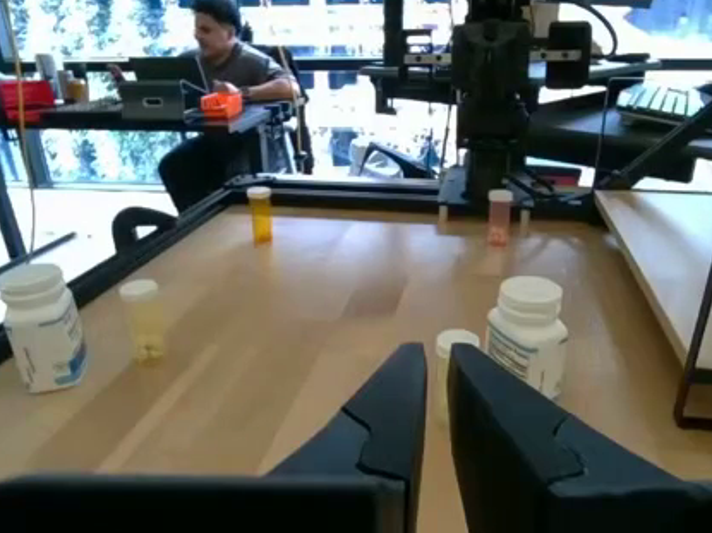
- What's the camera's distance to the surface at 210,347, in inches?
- It's roughly 18.1 inches from the lens.
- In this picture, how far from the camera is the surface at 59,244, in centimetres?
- About 337.0 centimetres from the camera.
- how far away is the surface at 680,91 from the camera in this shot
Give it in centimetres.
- I'd say 109.0 centimetres.
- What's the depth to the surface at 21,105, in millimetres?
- It's roughly 2340 millimetres from the lens.
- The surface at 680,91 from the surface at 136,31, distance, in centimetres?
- About 349.7 centimetres apart.
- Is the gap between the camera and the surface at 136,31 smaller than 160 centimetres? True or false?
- false
